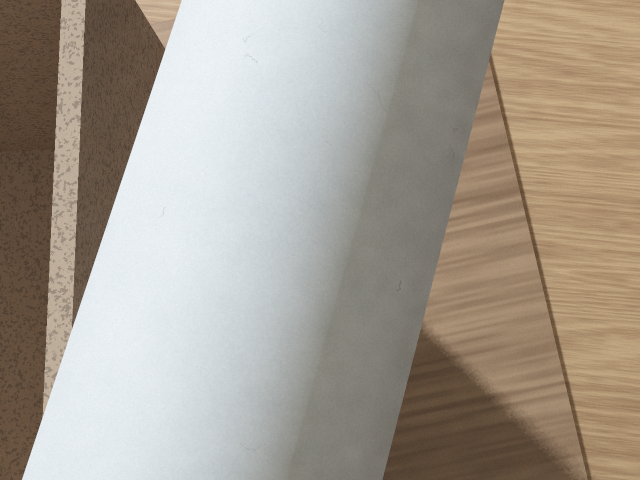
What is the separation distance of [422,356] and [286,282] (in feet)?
1.393

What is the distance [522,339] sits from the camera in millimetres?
752

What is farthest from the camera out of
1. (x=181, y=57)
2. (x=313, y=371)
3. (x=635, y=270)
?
(x=635, y=270)

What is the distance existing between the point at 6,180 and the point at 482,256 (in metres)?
0.226

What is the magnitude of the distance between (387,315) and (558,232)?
1.402 feet

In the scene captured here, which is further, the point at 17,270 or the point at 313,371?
the point at 17,270

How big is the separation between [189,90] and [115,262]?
40mm

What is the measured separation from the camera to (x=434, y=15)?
367mm

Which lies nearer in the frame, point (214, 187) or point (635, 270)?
point (214, 187)

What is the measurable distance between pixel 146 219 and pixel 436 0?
79 millimetres

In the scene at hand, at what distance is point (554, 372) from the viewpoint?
746mm

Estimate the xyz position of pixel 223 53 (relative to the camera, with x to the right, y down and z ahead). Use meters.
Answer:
(-0.020, -0.039, 0.360)

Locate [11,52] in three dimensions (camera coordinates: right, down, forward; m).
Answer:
(-0.123, -0.075, 0.681)

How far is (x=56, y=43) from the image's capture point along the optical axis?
2.202 feet

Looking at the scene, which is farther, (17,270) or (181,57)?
(17,270)

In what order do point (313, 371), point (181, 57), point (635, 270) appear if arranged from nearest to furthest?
point (313, 371), point (181, 57), point (635, 270)

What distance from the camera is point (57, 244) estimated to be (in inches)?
21.97

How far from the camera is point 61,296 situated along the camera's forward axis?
21.79 inches

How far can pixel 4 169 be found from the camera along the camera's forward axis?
2.634ft

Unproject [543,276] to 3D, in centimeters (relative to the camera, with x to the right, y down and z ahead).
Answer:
(9.9, 1.6, 76.1)

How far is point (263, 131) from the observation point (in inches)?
13.70

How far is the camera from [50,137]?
0.784 meters

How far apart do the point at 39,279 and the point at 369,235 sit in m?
0.461
